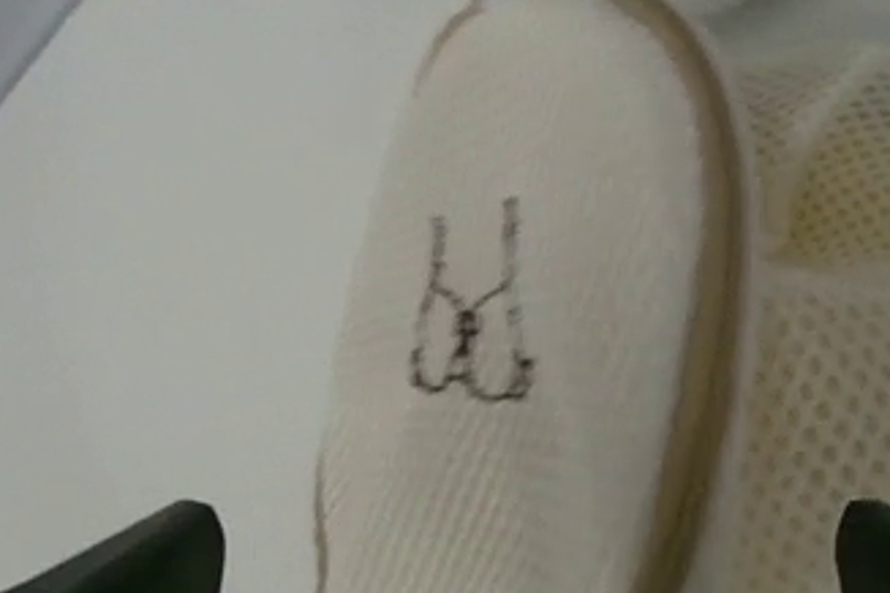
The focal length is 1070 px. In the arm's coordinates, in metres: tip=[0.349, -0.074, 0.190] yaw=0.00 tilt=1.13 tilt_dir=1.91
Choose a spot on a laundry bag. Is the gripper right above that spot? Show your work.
Laundry bag: pixel (684, 303)
Spot straight below the gripper: (609, 519)
Gap right in the image ≈ 0.015 m
Gap up in the image ≈ 0.032 m
Image right, in the arm's axes = (cos(yaw), sin(yaw)) = (cos(0.00), sin(0.00)) = (1.000, 0.000)
Image up, in the arm's axes = (-sin(yaw), cos(yaw)) = (0.000, 1.000)
Move = gap right × image right + gap up × image up = 0.015 × (1.000, 0.000) + 0.032 × (0.000, 1.000) = (0.015, 0.032) m
Goal = tip + move = (0.349, -0.074) + (0.015, 0.032) = (0.364, -0.042) m
Distance to move = √(0.015² + 0.032²) = 0.035 m
Lined up (within 0.02 m)? 0.035 ≥ 0.02, so no
